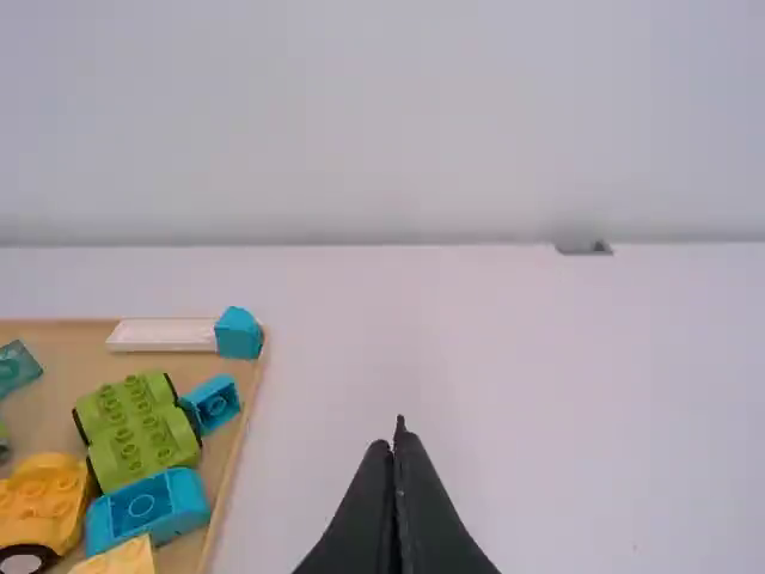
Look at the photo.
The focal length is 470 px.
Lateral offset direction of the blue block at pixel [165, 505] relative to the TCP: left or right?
Left.
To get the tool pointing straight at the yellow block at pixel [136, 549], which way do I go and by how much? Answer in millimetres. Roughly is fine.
Left by 132 millimeters / down by 151 millimeters.
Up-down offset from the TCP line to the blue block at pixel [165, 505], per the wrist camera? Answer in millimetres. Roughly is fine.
Down by 148 millimeters.
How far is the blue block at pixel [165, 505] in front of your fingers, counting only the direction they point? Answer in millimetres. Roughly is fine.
Around 110 millimeters.
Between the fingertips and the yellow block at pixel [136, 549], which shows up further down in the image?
The yellow block at pixel [136, 549].
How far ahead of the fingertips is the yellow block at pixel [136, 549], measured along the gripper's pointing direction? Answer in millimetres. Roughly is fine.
Around 85 millimeters.
